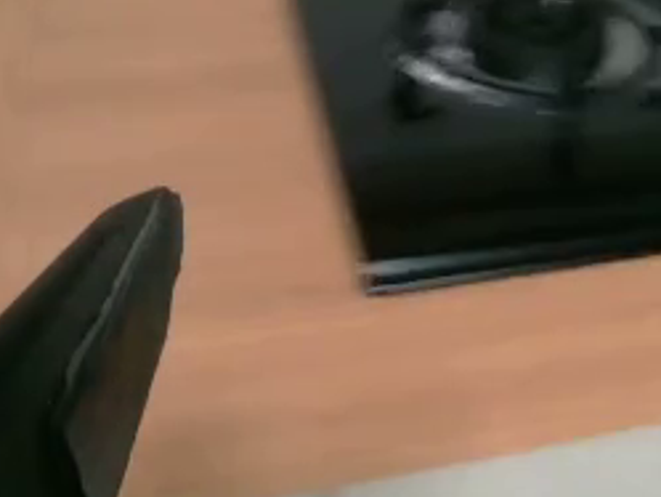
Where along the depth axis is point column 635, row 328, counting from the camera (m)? 0.436 meters or so.
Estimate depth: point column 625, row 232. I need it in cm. It's roughly 48.4 centimeters from the lens.
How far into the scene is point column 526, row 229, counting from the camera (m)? It's 0.489 meters away.
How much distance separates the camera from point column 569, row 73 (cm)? It's roughly 61.1 centimeters from the lens.
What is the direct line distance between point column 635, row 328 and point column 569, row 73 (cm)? Somewhere around 24.4 centimeters.
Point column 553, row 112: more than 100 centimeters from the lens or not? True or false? False.
